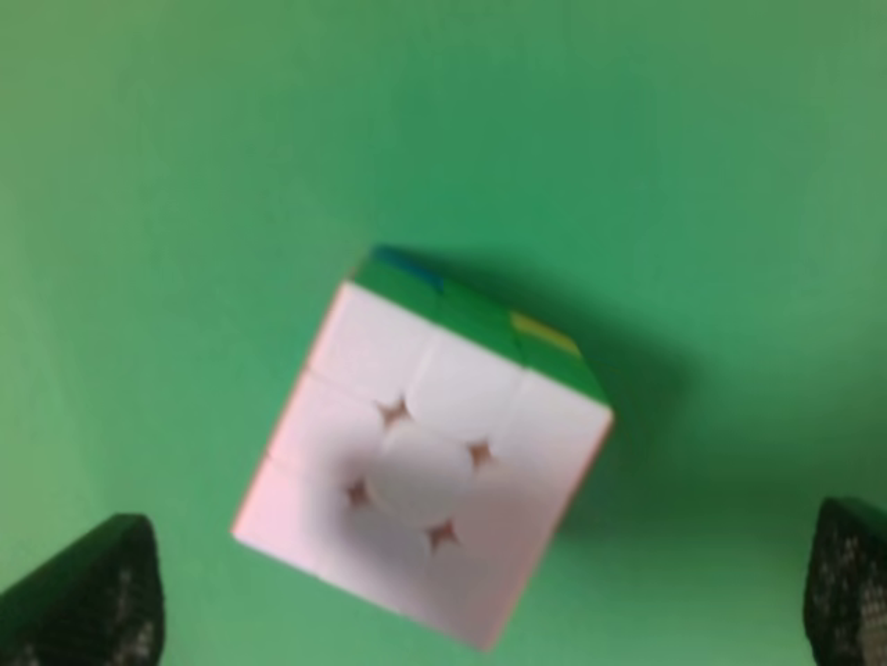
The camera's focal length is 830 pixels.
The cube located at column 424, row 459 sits 0.04m from the gripper's fingertips.
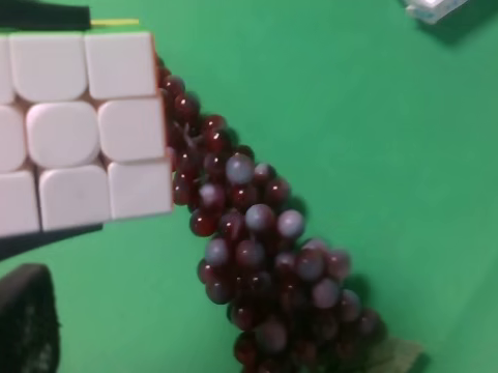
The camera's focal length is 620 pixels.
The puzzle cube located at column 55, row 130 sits 0.09m from the gripper's fingertips.
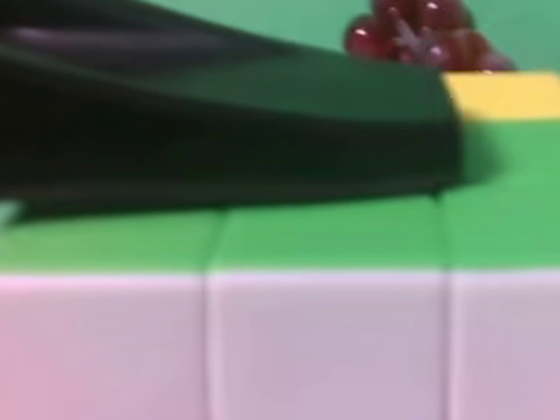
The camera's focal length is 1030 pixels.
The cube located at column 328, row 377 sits 0.04m from the gripper's fingertips.
